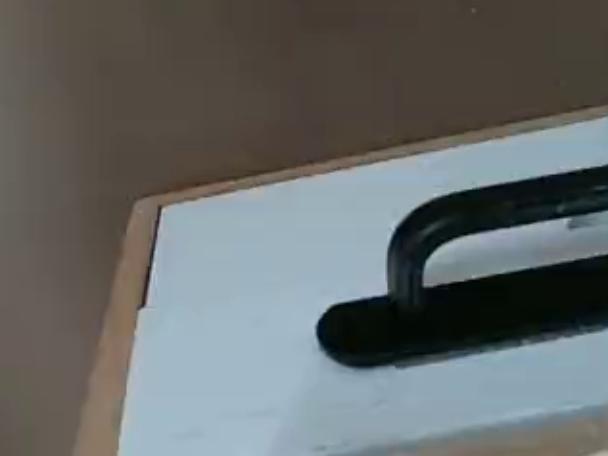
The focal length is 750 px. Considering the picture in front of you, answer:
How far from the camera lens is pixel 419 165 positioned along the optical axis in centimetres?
29.8

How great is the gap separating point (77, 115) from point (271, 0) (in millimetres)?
94

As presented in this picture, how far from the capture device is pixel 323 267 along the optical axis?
242 mm

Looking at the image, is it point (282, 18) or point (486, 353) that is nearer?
point (486, 353)

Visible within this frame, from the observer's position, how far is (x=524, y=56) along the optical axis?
0.330m

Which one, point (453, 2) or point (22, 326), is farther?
point (22, 326)

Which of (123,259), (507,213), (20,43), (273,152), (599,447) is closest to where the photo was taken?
(599,447)

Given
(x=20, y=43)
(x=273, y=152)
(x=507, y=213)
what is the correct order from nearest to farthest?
(x=507, y=213)
(x=20, y=43)
(x=273, y=152)

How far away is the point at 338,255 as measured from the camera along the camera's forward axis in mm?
247

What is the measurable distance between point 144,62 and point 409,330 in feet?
0.587

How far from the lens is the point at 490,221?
0.184 metres

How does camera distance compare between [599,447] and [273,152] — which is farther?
[273,152]

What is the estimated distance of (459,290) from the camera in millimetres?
200

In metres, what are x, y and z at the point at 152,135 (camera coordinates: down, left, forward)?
(-0.040, 0.066, 0.326)

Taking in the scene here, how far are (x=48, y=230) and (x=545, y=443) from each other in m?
0.249

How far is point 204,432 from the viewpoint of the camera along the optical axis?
0.595ft

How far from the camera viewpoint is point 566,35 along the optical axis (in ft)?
1.078

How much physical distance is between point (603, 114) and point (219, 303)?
179 millimetres

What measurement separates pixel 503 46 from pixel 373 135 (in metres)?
0.065

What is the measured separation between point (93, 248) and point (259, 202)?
0.096 metres

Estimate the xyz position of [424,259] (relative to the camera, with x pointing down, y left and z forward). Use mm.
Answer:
(8, -30, 190)

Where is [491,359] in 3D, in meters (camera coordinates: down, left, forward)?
(0.034, -0.048, 0.190)

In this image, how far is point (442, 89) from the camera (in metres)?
0.332
